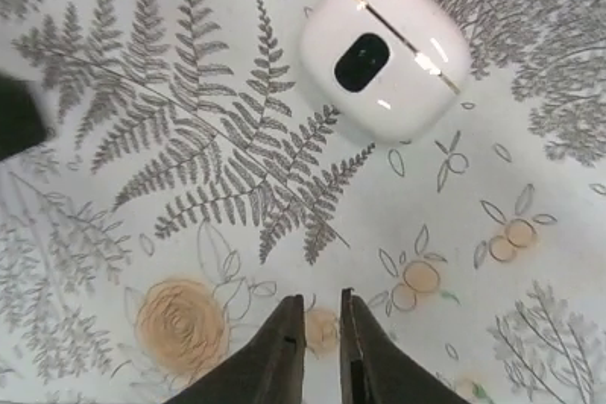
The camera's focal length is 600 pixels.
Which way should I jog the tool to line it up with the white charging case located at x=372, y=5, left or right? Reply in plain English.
Relative to the end effector, the white charging case falls on the right.
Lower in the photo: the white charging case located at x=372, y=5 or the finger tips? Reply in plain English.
In the photo, the finger tips appear lower than the white charging case located at x=372, y=5.
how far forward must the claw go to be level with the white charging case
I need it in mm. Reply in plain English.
Projected onto the approach axis, the distance from the fingertips to the white charging case comes to 90 mm.
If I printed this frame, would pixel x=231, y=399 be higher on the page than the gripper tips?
No.
